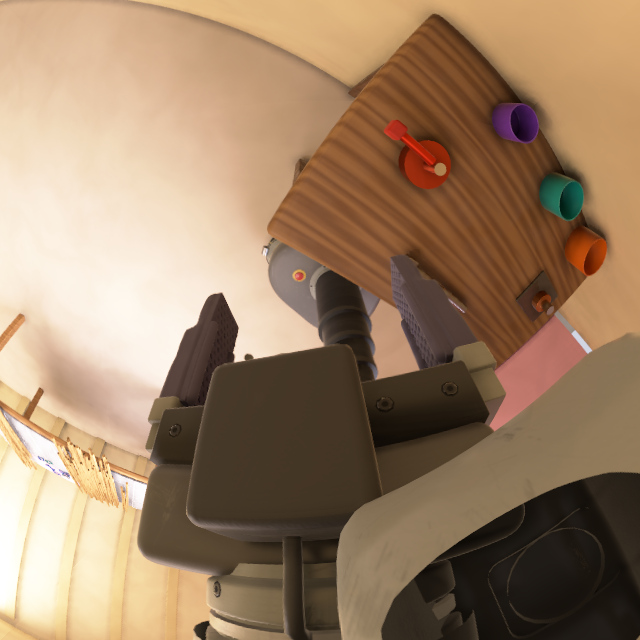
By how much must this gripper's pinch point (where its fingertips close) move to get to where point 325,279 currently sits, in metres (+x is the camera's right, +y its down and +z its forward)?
(0.025, -0.123, 0.787)

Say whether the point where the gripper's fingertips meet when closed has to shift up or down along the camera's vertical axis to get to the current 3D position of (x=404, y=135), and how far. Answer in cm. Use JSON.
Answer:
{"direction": "up", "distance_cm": 18.1}

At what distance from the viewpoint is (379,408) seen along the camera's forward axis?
6.6 cm

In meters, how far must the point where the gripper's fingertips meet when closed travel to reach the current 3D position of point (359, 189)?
0.251

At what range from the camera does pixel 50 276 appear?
3.706ft

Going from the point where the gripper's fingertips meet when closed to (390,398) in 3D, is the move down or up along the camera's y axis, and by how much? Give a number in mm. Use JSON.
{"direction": "down", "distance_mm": 35}

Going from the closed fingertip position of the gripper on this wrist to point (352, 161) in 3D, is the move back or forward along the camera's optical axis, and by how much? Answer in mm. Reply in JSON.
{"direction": "forward", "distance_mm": 160}

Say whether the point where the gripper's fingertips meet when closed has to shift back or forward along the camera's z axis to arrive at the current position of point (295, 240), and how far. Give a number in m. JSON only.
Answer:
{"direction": "forward", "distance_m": 0.226}

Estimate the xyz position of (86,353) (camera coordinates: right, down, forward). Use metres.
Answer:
(-1.706, 0.245, 1.531)

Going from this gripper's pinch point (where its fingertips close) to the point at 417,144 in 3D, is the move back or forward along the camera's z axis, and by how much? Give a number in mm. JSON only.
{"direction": "forward", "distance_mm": 92}

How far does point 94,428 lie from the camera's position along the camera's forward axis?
223.2 cm

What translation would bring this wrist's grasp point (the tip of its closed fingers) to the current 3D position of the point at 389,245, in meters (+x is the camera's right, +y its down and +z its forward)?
(0.109, -0.096, 0.239)

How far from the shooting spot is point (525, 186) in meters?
0.331

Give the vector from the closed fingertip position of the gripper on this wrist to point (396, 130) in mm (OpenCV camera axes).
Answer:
(86, -182, 79)

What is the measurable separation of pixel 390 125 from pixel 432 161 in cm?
6.3

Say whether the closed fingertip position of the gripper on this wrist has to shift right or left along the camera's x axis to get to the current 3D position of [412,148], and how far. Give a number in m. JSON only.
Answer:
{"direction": "right", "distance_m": 0.107}

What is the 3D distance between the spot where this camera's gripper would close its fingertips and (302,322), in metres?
1.322

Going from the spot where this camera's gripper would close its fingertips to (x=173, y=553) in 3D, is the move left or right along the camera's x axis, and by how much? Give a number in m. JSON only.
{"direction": "left", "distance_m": 0.028}
